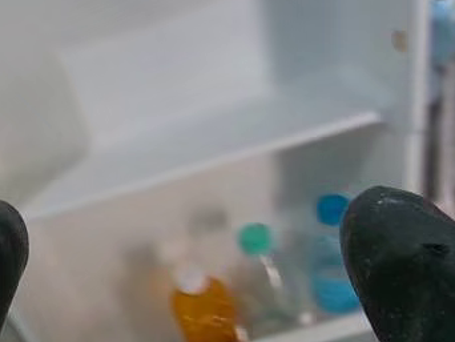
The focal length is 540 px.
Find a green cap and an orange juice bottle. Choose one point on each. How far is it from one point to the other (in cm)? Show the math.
Green cap: at (254, 237), depth ~ 50.3 cm
Orange juice bottle: at (204, 304), depth ~ 52.8 cm
Difference in the image plane ~ 8.0 cm
Depth difference = 52.8 - 50.3 = 2.5 cm
Distance = sqrt(difference in the image plane**2 + depth difference**2) = sqrt(8.0**2 + 2.5**2) = 8.4 cm
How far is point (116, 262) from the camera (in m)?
0.54
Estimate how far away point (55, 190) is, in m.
0.44
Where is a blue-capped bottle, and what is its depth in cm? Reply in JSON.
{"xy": [334, 293], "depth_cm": 52.9}
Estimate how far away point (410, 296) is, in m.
0.08
